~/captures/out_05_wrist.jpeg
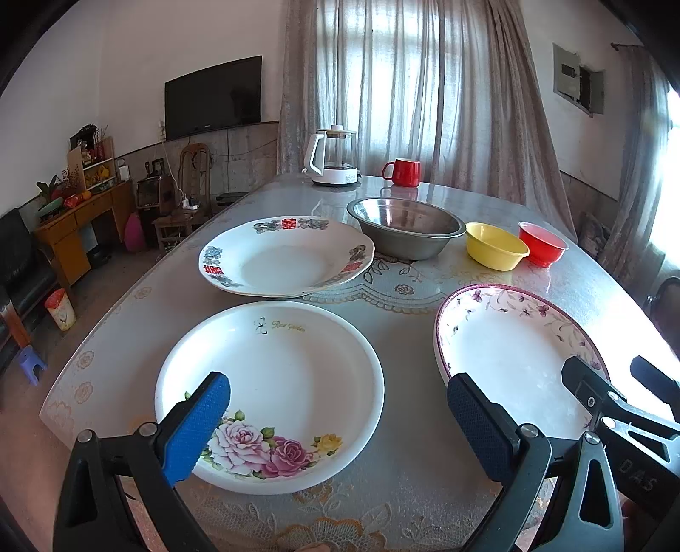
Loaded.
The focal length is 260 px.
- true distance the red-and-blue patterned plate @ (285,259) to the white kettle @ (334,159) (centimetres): 48.0
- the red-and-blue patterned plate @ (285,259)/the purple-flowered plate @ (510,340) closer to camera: purple-flowered plate
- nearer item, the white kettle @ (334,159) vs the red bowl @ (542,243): red bowl
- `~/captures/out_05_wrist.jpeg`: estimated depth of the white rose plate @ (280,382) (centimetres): 17.7
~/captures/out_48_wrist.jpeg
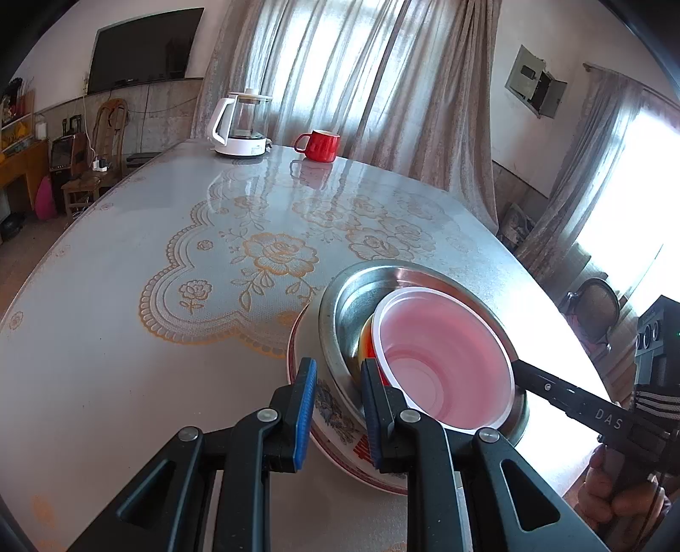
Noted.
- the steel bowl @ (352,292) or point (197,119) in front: steel bowl @ (352,292)
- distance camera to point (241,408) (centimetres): 16.3
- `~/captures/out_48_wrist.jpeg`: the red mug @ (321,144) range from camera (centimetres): 62.1
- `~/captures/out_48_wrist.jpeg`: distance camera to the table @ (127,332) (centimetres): 16.7
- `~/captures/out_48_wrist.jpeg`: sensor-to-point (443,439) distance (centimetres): 6.2
